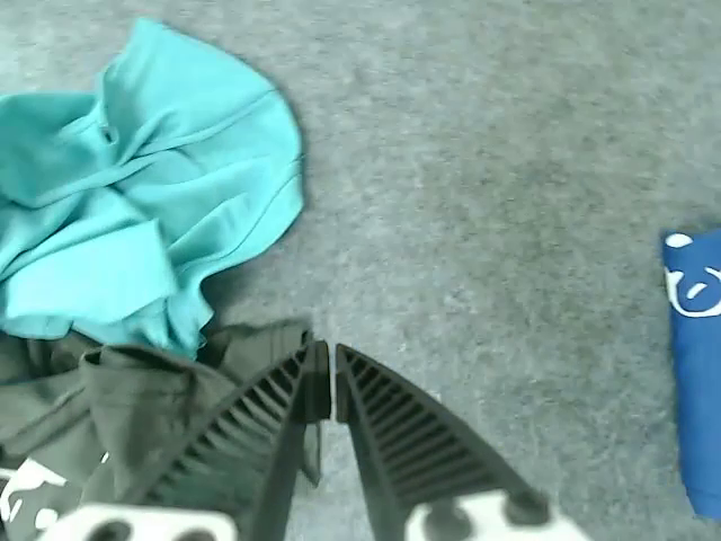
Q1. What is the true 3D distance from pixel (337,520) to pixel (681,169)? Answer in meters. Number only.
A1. 0.286

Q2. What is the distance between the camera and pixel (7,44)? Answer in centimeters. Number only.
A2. 34.8

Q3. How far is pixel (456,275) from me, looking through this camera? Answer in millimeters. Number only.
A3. 304

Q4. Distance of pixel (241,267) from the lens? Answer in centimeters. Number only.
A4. 31.4

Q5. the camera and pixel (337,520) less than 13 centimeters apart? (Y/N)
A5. N

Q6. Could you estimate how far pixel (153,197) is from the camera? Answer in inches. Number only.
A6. 12.4

